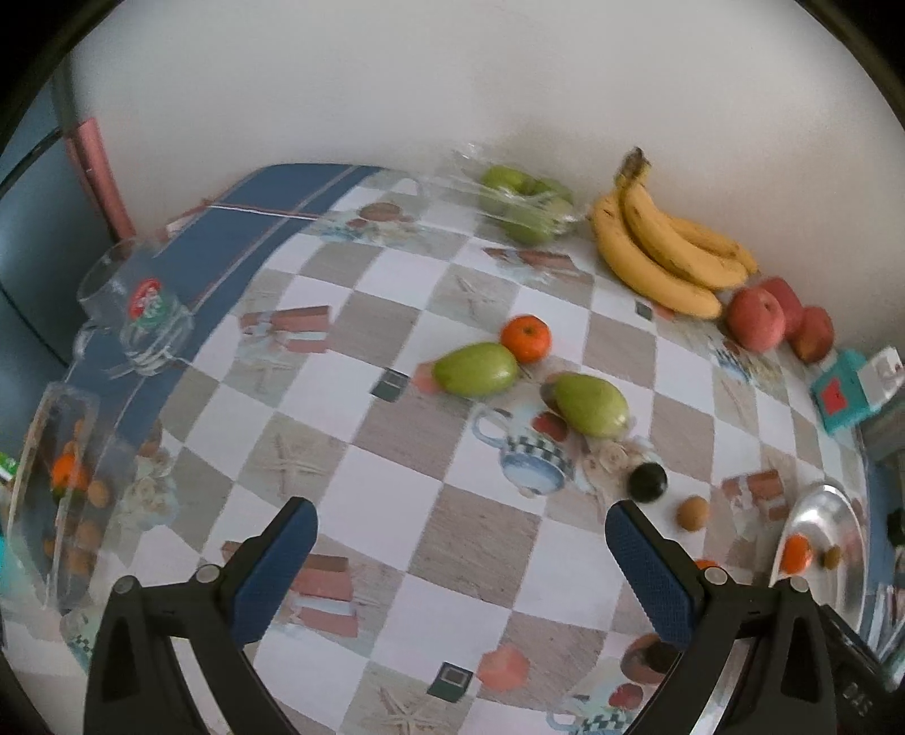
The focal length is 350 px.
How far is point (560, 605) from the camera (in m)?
0.180
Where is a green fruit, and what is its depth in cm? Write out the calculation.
Location: (475, 368)
Edges: (437, 387), (515, 356)
Span in the image = √((515 − 437)² + (387 − 356)²) = 84 px
Actual span ≈ 5.5 cm
Distance = focal length × actual span ÷ span in the image = 350 × 5.5 ÷ 84 = 22.9 cm
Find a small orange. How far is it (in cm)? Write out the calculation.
Location: (525, 337)
Edges: (510, 319), (545, 358)
Span in the image = √((545 − 510)² + (358 − 319)²) = 52 px
Actual span ≈ 3.8 cm
Distance = focal length × actual span ÷ span in the image = 350 × 3.8 ÷ 52 = 25.6 cm
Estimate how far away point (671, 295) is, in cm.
28.7
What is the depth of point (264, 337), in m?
0.265
